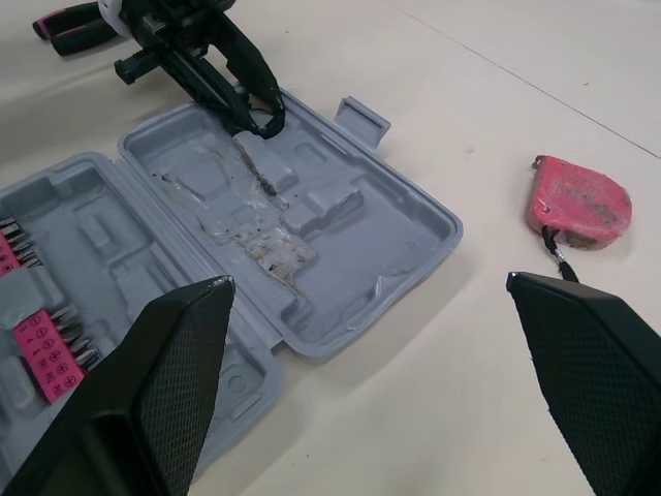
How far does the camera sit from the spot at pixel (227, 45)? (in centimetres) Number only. 27.9
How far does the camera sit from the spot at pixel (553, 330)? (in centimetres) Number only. 8.2
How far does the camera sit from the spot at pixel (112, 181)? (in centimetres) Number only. 24.4
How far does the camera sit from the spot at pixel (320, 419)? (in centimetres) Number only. 18.1
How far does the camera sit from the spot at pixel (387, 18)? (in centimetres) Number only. 41.2
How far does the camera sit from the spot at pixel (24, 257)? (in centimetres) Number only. 21.6
